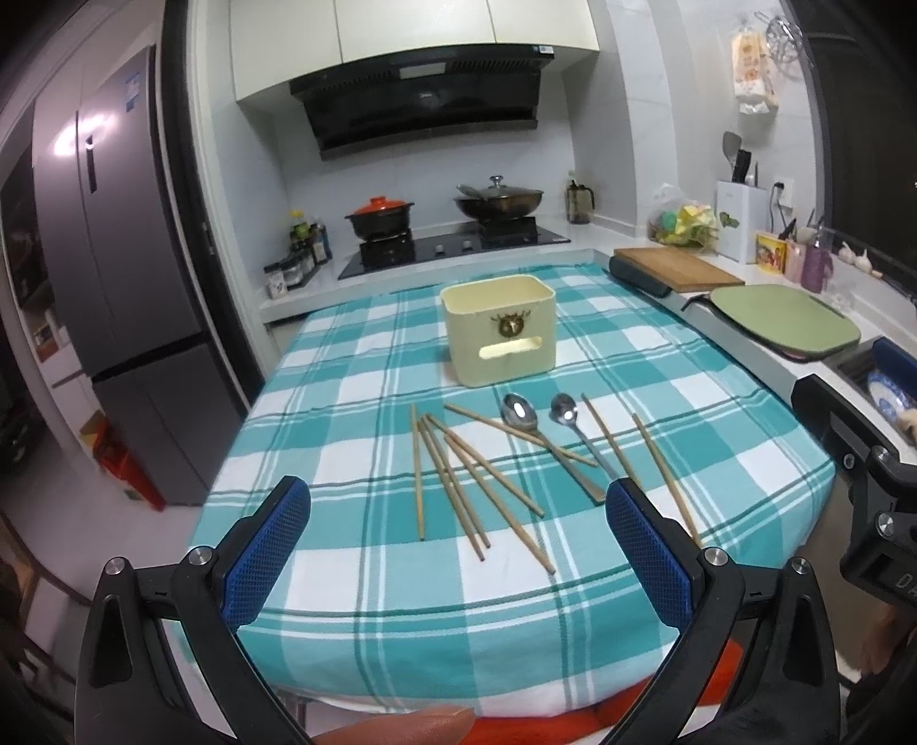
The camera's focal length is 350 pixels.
The vertical direction in the picture that takes the chopstick near x=498, y=425 to the checked cloth near x=373, y=619 is down.
In this shot, the vertical image direction of the black hob near x=402, y=249 with respect to the chopstick near x=498, y=425 is up.
the depth move for the cream utensil holder near x=501, y=324 to reach the black hob near x=402, y=249, relative to the camera, is farther
